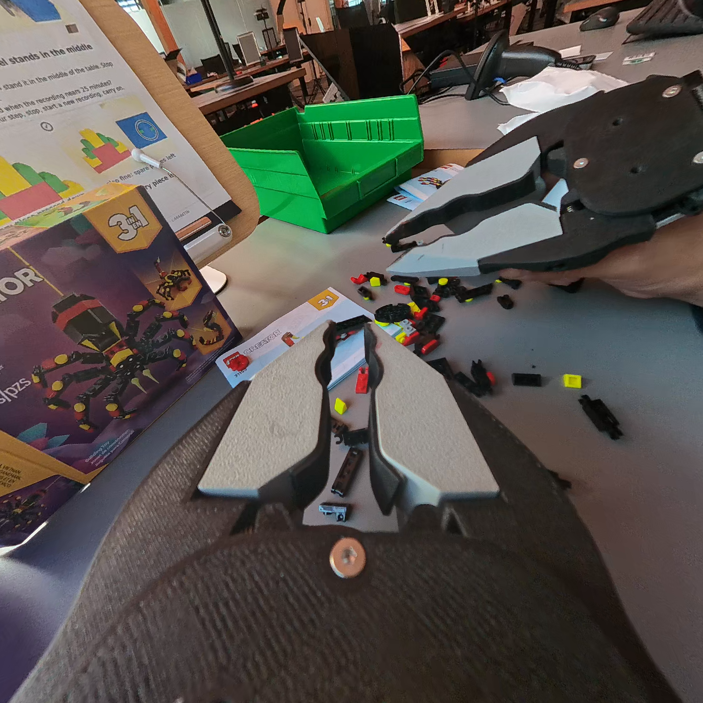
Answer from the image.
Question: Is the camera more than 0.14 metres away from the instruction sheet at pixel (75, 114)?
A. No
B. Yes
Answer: B.

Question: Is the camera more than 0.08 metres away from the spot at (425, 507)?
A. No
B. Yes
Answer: A.

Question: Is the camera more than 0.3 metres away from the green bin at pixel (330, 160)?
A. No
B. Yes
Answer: B.

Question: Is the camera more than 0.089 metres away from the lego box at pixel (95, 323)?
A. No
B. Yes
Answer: B.

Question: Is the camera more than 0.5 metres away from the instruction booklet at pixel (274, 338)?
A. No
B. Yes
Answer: A.

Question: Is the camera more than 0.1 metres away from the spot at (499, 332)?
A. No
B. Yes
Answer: B.

